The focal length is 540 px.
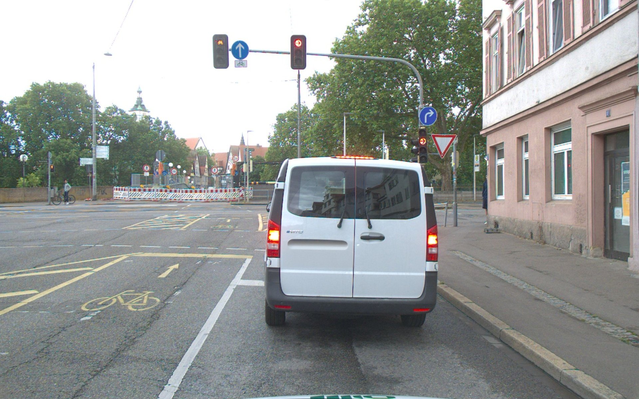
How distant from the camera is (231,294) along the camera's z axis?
7.88 metres

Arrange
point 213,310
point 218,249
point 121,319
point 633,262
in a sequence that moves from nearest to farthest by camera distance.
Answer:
point 121,319, point 213,310, point 633,262, point 218,249

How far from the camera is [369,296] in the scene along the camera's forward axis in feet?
17.9

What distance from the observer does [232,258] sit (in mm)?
11508

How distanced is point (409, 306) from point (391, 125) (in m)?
38.6

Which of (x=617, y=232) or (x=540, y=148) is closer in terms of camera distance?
(x=617, y=232)

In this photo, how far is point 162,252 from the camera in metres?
12.1

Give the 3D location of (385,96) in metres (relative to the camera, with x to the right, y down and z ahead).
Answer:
(4.64, -7.22, 40.92)

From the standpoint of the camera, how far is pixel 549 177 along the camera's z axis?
14.1m

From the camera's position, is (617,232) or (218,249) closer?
(617,232)

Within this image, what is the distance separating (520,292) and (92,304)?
610 cm

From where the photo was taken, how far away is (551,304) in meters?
7.27

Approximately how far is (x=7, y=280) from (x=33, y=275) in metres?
0.45

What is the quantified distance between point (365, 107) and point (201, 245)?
30.0m

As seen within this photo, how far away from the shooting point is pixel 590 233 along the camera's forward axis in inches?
455

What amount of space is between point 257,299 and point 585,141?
327 inches

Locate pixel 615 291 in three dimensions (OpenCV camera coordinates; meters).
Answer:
(4.43, 1.38, 8.19)

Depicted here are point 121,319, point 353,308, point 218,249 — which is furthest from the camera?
point 218,249

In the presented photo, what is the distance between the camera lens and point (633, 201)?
393 inches

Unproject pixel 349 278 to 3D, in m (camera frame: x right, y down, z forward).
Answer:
(0.25, 0.79, 5.46)

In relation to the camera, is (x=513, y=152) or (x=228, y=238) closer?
(x=228, y=238)

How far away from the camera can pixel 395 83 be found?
146ft

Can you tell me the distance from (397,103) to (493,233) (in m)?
25.5
